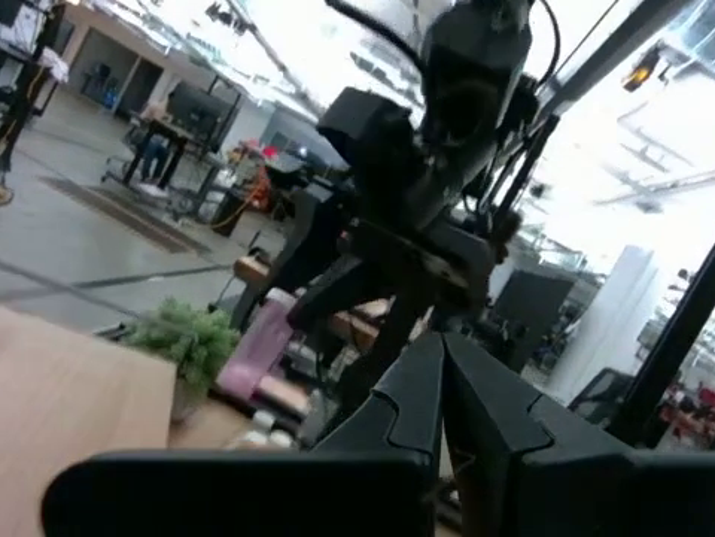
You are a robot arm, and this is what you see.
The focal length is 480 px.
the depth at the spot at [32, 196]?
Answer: 3.97 m
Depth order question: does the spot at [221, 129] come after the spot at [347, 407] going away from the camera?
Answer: Yes
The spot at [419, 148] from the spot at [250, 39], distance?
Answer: 5.42 m
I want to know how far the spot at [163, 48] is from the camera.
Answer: 5.19 m
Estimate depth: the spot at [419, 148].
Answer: 0.30 m
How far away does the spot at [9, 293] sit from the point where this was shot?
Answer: 2.50 m
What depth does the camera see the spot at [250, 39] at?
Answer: 5.09 m
